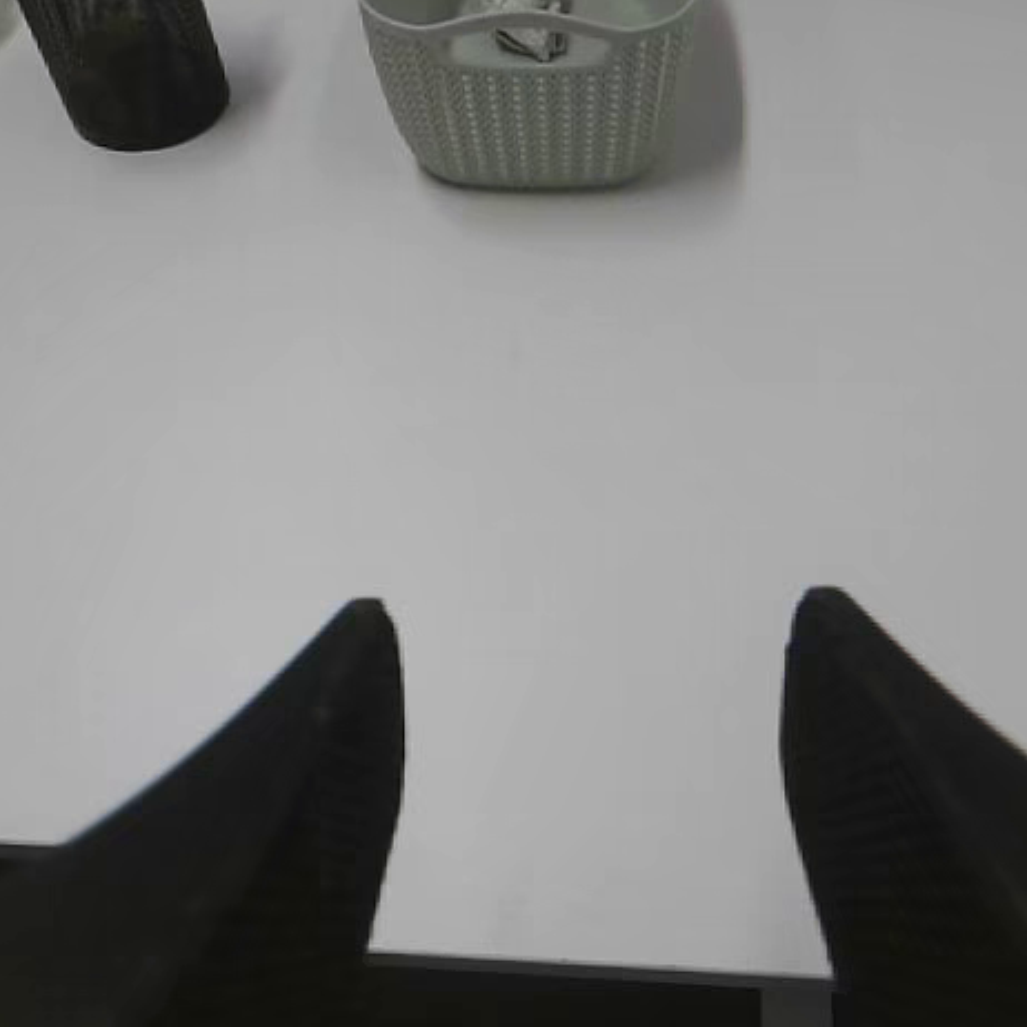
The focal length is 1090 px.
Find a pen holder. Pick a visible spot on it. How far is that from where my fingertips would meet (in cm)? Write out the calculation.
Where the fingertips would meet: pixel (598, 681), depth ≈ 12.1 cm
Pen holder: pixel (118, 25), depth ≈ 48.7 cm
Forward = object depth - fingertip depth = 48.7 - 12.1 = 36.6 cm
Right of the fingertips ≈ -21.6 cm
Down from the fingertips ≈ -21.5 cm
Distance = sqrt(forward^2 + right^2 + down^2) = sqrt(36.6^2 + (-21.6)^2 + (-21.5)^2) = 47.6 cm
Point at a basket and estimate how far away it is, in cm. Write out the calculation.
Pixel: (487, 116)
Opposite edges: (379, 74), (679, 74)
Apparent size = 679 - 379 = 300 px
Physical size ≈ 12.8 cm
Depth = focal length * physical size / apparent size = 1090 * 12.8 / 300 = 46.5 cm
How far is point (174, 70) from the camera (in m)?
0.51
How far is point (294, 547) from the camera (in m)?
0.39
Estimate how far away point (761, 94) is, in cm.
55.4
